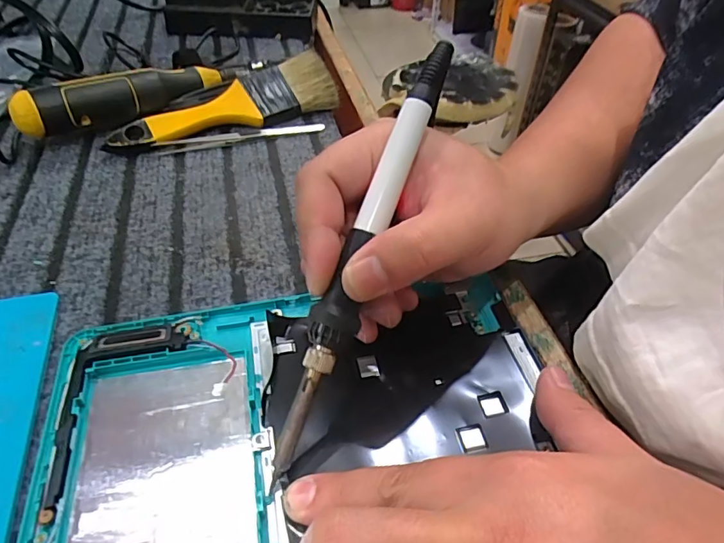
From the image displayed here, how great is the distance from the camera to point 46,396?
0.787 ft

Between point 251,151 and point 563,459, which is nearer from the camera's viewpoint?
point 563,459

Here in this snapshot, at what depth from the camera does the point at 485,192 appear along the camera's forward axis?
0.222 m

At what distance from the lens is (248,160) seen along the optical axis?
384mm

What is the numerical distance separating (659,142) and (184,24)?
0.492m

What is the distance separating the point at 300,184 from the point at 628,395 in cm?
17.0

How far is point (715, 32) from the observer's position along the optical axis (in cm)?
24.5

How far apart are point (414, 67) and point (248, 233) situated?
3.558 feet

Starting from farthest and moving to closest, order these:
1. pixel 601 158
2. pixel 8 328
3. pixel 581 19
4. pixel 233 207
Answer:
pixel 581 19
pixel 233 207
pixel 601 158
pixel 8 328

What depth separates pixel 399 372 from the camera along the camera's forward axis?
25.0 centimetres

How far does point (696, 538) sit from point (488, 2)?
7.871 ft

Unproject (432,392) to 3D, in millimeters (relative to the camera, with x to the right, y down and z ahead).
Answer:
(34, 59, 243)

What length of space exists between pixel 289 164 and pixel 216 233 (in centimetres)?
9.0

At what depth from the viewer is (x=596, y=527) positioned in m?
0.130

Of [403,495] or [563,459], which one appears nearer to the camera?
[563,459]

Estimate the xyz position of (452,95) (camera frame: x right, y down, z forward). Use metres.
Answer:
(0.204, -0.394, 1.125)

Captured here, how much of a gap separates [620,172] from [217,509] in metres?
0.278

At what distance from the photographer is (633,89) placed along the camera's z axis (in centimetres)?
31.5

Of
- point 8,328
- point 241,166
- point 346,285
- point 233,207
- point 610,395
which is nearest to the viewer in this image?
point 346,285

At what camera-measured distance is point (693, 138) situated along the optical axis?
221mm

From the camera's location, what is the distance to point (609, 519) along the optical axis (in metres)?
0.131

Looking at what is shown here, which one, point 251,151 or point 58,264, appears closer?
point 58,264

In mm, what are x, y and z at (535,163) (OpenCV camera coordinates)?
(95, -59, 275)
